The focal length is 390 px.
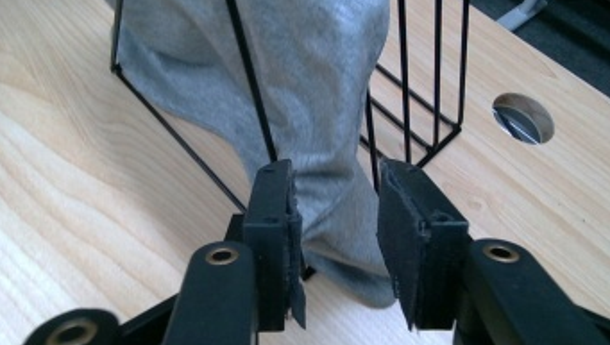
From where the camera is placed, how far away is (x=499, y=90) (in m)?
0.313

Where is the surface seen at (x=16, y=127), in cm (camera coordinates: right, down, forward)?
(-17.5, -2.7, 23.3)

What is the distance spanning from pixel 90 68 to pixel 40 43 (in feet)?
0.142

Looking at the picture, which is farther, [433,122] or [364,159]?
[433,122]

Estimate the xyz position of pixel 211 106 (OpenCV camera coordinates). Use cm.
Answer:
(-6.1, -4.4, 25.5)

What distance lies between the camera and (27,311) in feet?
0.612

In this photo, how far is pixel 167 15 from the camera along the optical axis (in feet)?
0.726

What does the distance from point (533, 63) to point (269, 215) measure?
0.347 meters

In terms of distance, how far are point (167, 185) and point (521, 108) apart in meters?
0.279

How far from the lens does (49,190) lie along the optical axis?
0.217 meters

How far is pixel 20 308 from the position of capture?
0.187m

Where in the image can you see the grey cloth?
[301,58]

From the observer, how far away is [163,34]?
0.241 meters

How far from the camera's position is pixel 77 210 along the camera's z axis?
0.704 ft

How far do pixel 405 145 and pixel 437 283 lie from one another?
193 mm

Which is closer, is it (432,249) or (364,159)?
(432,249)

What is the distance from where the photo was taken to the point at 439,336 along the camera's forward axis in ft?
0.684

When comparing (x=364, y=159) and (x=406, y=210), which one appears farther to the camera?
(x=364, y=159)
